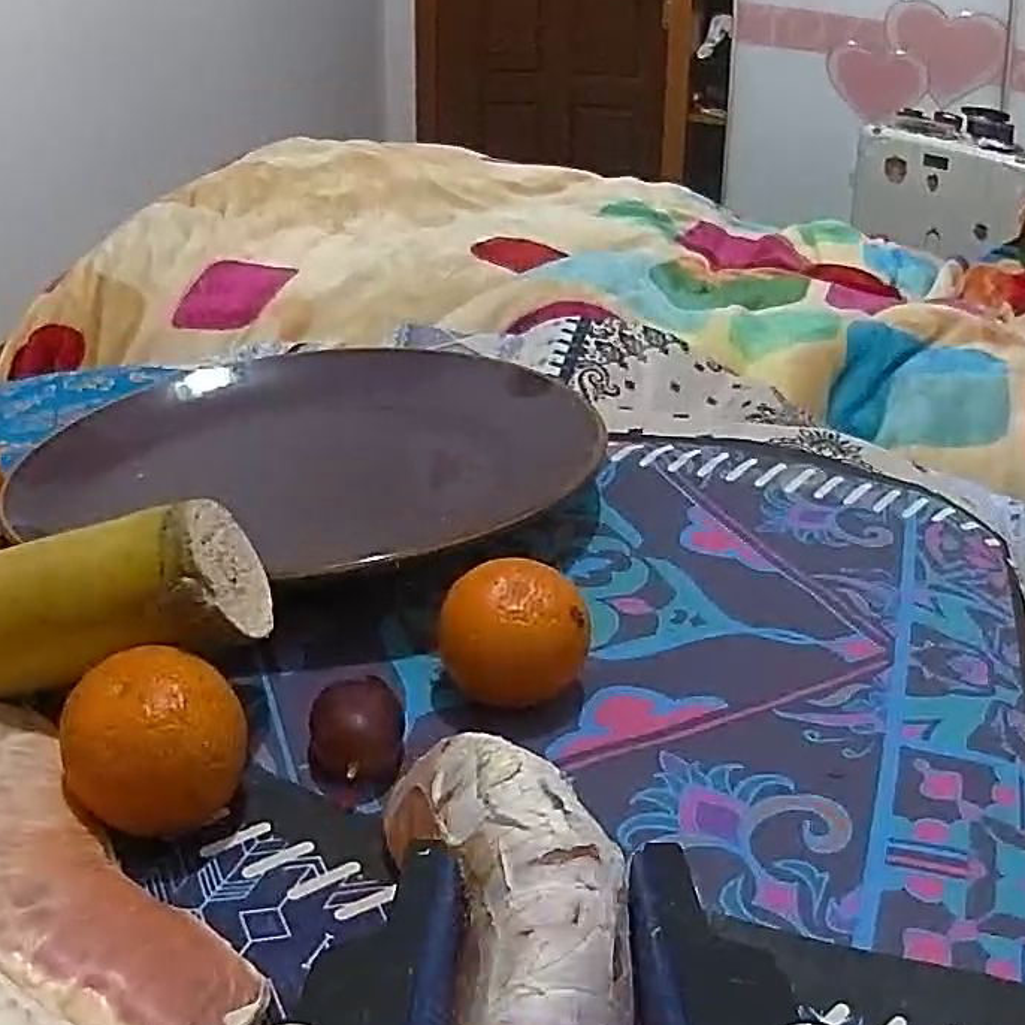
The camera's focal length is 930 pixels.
The dark plum never gets reached by a sideways scan starting at the image centre if the scan goes which way, right or left?
A) left
B) right
B) right
If the peeled pomelo wedge and the dark plum are sorted by x with reverse=True, which ends up last, the peeled pomelo wedge or the dark plum?
A) the dark plum
B) the peeled pomelo wedge
A) the dark plum
For the shortest reach from an image edge to the plate near (305, 466), should the arm enter from the left or right edge?
A) left
B) right
A) left
Discarding the one that sits lower in the picture, which of the peeled pomelo wedge or the dark plum is kept?
A) the peeled pomelo wedge
B) the dark plum
B) the dark plum
